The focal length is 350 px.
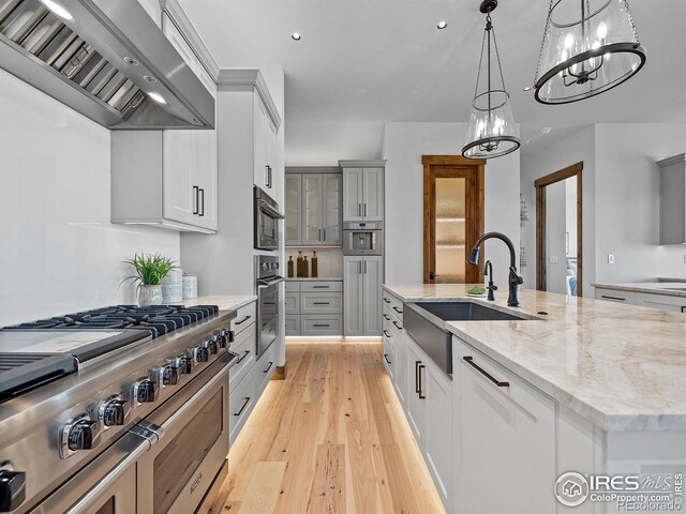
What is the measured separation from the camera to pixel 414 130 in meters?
4.67

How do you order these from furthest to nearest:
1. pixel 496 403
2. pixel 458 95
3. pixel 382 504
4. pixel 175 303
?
1. pixel 458 95
2. pixel 175 303
3. pixel 382 504
4. pixel 496 403

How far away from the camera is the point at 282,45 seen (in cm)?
297

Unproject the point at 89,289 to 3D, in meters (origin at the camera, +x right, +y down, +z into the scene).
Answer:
(-1.20, 0.15, 1.64)

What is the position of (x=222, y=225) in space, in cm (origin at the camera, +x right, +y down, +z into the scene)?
(-85, -22, 244)

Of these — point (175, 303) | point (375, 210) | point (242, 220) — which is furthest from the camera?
point (375, 210)

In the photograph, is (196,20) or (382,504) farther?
(196,20)

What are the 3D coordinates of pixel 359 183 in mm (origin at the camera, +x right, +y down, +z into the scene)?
(235, -1037, 4887)

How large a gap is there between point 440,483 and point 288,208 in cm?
443

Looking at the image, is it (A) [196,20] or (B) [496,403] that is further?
(A) [196,20]

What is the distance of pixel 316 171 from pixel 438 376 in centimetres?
428

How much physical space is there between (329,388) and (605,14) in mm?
2990

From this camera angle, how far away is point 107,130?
5.84ft

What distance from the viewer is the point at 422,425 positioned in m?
1.76

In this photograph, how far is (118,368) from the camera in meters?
0.82

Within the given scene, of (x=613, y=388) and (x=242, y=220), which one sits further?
(x=242, y=220)

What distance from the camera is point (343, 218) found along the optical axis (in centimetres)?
493

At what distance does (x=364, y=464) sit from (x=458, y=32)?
3.21 m

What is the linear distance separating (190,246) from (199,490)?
5.23 ft

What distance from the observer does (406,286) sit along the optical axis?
132 inches

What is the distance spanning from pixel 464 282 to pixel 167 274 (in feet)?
12.5

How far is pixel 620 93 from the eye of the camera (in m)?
3.79

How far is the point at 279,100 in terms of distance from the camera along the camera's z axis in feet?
11.0
